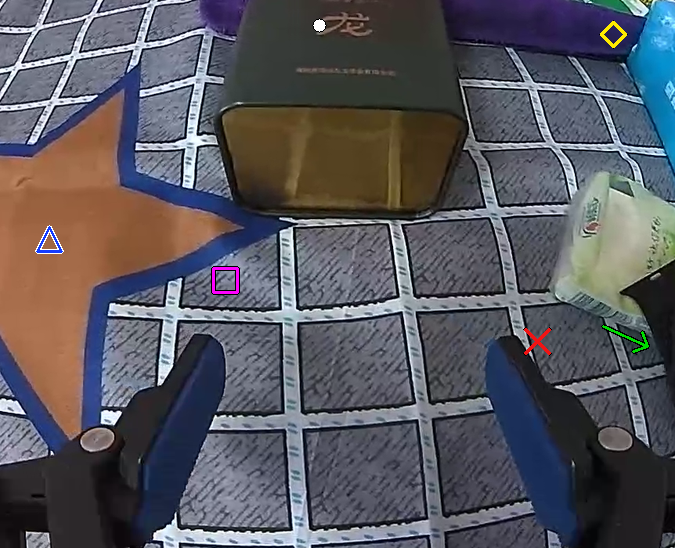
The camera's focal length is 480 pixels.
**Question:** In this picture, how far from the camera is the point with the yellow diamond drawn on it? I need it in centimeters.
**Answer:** Approx. 22.3 cm

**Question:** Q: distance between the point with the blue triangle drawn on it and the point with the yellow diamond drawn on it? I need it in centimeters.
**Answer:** Approx. 31.4 cm

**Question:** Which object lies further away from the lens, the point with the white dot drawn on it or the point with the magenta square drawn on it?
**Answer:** The point with the magenta square drawn on it

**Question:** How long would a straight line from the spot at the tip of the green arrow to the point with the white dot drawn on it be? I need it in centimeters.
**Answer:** Approx. 17.9 cm

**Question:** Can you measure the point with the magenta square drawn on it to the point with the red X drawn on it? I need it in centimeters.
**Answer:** Approx. 11.8 cm

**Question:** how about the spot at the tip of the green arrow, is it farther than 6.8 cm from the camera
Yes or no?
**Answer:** Yes

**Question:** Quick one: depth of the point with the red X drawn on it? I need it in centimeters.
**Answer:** Approx. 16.8 cm

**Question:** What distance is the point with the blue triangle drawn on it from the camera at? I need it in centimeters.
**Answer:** Approx. 17.6 cm

